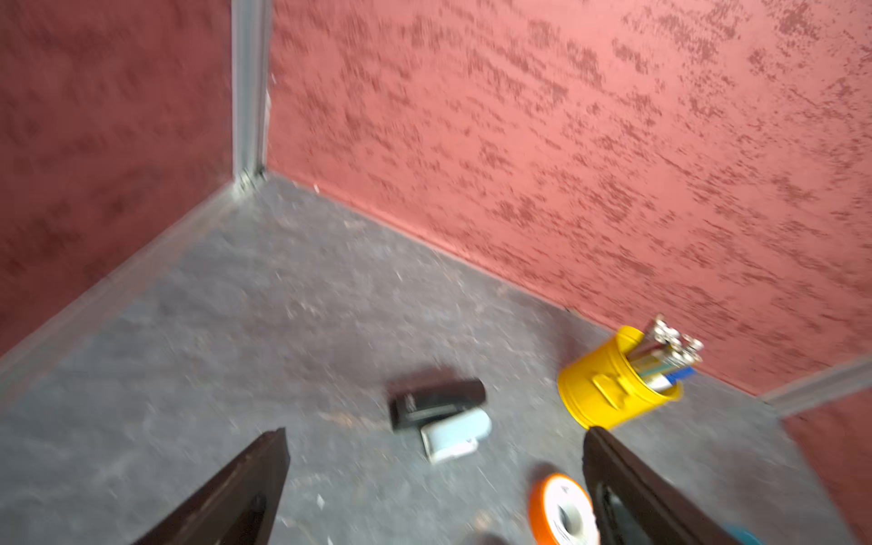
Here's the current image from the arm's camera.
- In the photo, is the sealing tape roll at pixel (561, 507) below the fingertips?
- yes
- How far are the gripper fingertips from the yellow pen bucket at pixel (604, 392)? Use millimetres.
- ~373 mm
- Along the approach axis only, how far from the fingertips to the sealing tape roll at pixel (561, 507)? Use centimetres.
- ~12.4 cm
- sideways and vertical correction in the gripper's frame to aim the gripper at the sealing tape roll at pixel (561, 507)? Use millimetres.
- right 139 mm, down 275 mm
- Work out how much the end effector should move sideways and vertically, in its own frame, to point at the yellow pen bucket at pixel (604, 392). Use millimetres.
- right 216 mm, down 214 mm
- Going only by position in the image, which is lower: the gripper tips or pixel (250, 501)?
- pixel (250, 501)
